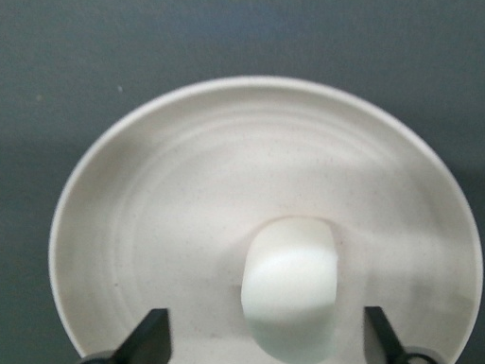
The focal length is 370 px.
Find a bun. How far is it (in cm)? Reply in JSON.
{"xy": [290, 291], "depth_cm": 15.1}
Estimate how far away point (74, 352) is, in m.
0.221
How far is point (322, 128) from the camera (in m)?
0.166
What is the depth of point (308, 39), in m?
0.158
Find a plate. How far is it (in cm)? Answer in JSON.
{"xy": [155, 211], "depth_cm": 17.9}
